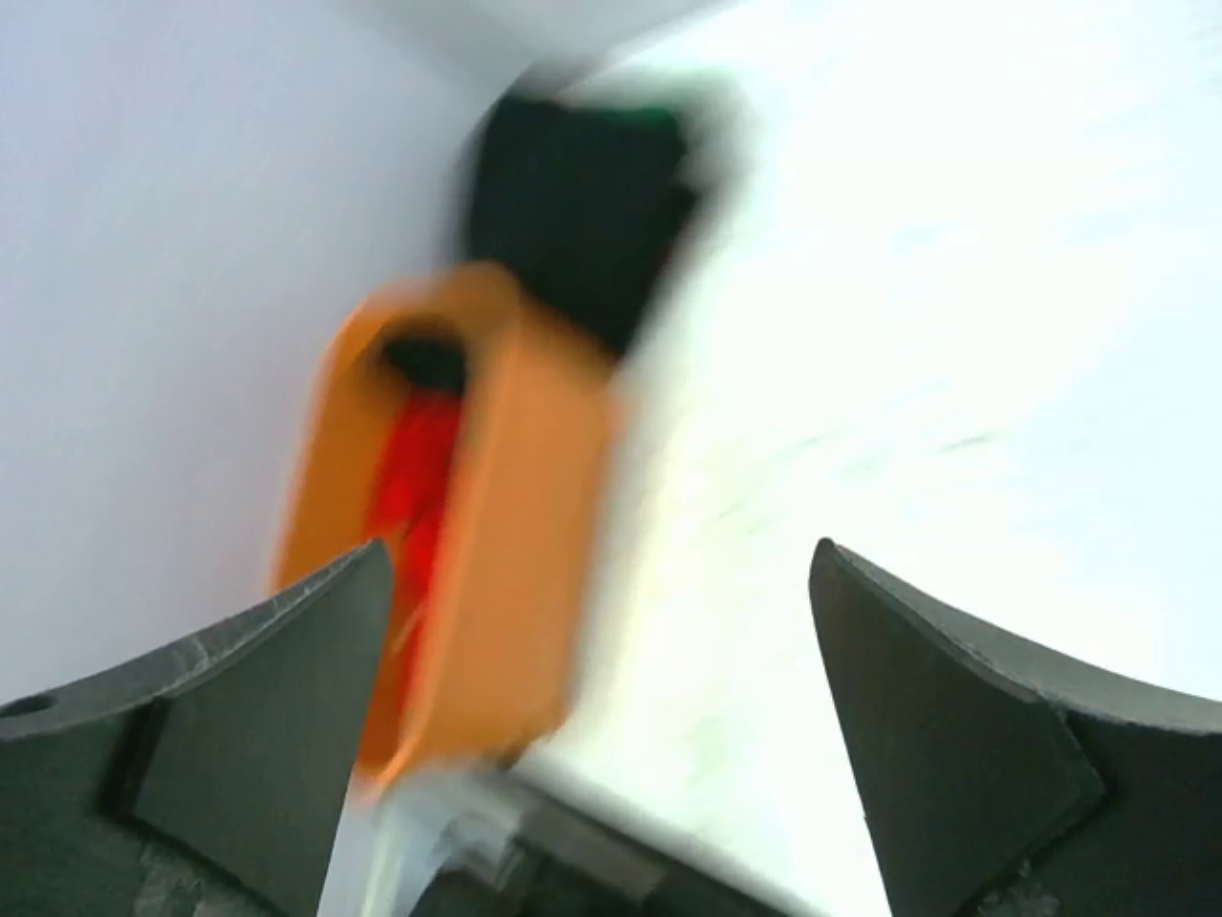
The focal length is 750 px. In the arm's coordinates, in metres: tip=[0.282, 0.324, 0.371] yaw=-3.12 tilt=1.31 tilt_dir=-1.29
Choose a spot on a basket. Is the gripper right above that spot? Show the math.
Basket: pixel (518, 480)
Where the gripper would land: (1063, 661)
Offset right in the picture ~ -0.299 m
Offset up in the picture ~ 0.140 m
Picture right, in the arm's axes = (cos(yaw), sin(yaw)) = (cos(-3.12), sin(-3.12)) = (-1.000, -0.022)
Picture up, in the arm's axes = (-sin(yaw), cos(yaw)) = (0.022, -1.000)
Move = offset right * picture right + offset up * picture up = -0.299 * (-1.000, -0.022) + 0.140 * (0.022, -1.000) = (0.302, -0.133) m
Target = tip + move = (0.282, 0.324) + (0.302, -0.133) = (0.584, 0.191) m
Distance to move = sqrt(0.302**2 + (-0.133)**2) = 0.330 m
Lined up (within 0.02 m)? 0.330 >= 0.02, so no
